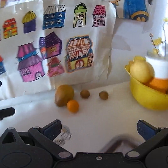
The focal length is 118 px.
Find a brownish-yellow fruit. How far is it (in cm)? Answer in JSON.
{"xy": [64, 95], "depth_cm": 31.4}
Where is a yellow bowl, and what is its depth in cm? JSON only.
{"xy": [154, 98], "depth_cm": 27.8}
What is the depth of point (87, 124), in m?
0.293
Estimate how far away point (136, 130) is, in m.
0.278
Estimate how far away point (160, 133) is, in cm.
8.1
